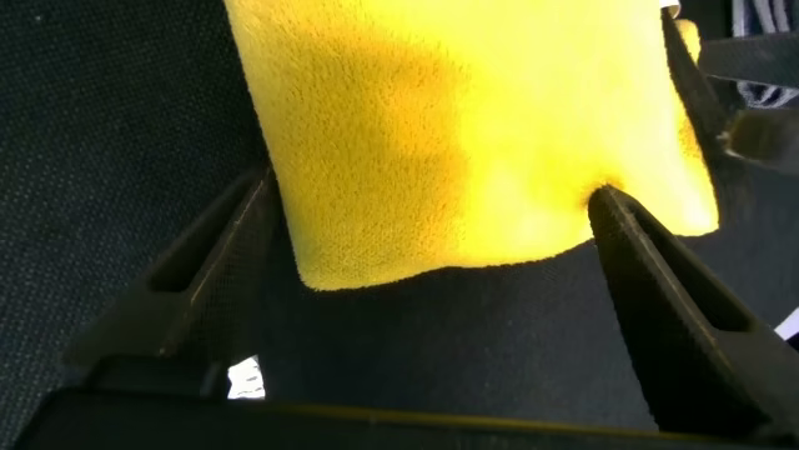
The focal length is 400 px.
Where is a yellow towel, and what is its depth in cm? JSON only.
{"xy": [475, 125], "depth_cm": 10.6}
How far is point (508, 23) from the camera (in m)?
0.103
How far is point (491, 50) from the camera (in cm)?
10.2
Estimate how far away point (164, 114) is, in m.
0.114
